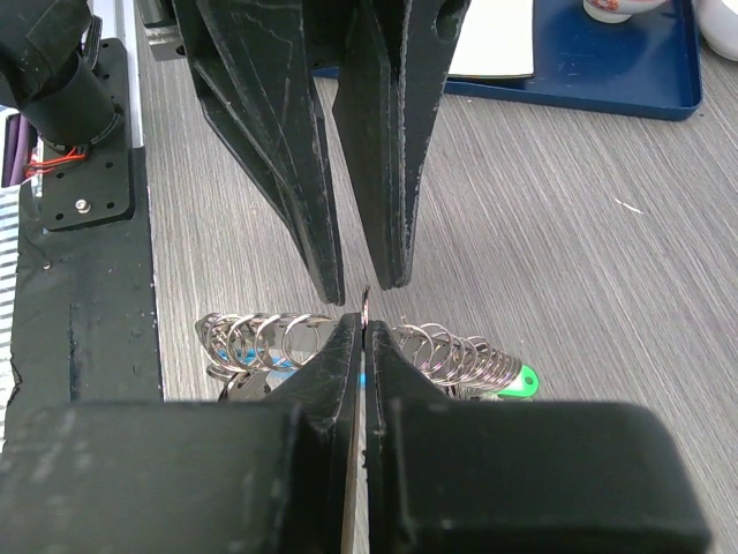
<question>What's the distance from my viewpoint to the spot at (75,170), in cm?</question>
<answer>Somewhere near 36.7 cm.</answer>
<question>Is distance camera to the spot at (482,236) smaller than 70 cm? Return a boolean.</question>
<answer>True</answer>
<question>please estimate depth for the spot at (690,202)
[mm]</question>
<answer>About 353 mm.</answer>
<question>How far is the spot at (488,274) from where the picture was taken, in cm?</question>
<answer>About 33.4 cm from the camera.</answer>
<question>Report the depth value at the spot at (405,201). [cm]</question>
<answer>12.6 cm from the camera.</answer>
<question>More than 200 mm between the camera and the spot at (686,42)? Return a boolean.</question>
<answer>True</answer>
